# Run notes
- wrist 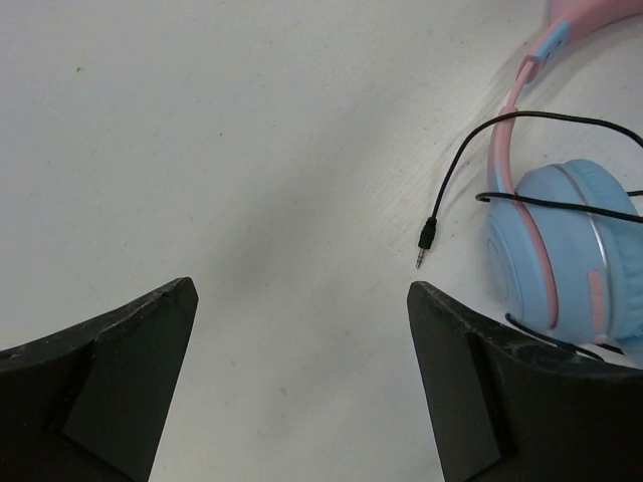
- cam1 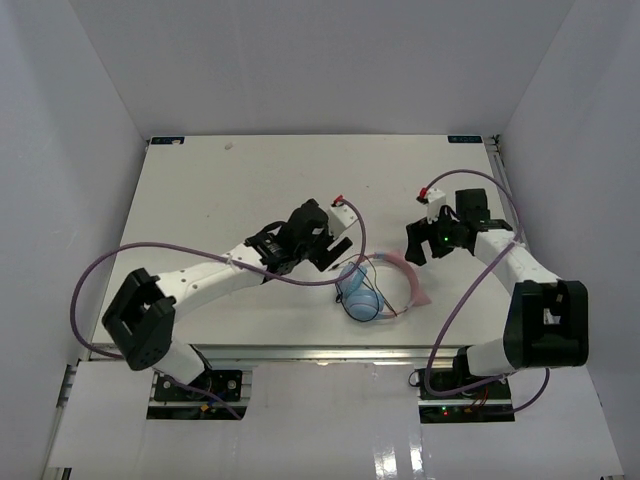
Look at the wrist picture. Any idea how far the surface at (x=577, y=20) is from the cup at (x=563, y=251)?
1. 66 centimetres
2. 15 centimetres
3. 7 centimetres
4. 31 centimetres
2
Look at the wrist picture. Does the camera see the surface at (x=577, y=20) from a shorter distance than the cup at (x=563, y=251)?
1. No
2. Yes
1
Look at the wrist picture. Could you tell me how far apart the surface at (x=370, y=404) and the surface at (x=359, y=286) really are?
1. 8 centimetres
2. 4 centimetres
1
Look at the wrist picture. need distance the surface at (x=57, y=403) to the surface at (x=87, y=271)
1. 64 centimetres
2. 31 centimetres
2
